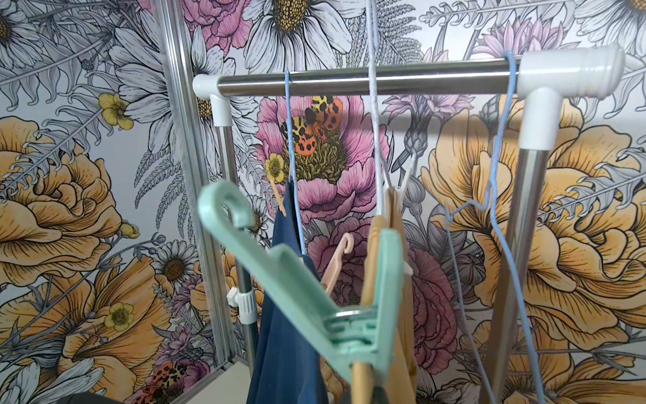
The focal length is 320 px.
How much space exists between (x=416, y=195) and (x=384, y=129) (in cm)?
11.4

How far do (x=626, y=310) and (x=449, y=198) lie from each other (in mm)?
263

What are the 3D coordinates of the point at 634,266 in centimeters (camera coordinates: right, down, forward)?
(38.7, 7.4, 34.3)

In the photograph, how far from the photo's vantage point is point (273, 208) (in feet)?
2.340

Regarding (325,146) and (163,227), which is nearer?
(325,146)

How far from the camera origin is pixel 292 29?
0.573 meters

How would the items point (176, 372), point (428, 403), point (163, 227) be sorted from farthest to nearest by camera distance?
point (176, 372) > point (163, 227) > point (428, 403)

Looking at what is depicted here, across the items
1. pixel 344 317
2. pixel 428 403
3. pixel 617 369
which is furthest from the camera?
pixel 428 403

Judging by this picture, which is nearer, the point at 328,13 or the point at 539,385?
the point at 539,385

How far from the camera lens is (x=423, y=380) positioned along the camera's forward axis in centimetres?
57.1

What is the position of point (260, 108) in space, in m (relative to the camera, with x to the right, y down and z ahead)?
(-0.121, -0.173, 0.669)

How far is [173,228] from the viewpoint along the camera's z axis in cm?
80.2

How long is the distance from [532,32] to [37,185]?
0.796m

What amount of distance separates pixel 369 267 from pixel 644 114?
40.9cm

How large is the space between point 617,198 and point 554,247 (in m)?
0.090

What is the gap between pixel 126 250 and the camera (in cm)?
73.0

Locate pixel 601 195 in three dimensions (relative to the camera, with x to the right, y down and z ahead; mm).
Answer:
(346, -8, 352)

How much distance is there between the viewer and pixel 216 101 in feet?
1.374

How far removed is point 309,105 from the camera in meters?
0.594

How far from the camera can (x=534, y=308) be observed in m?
0.424

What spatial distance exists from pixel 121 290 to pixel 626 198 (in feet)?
2.974

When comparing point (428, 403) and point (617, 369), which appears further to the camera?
point (428, 403)

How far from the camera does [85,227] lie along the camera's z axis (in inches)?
26.37
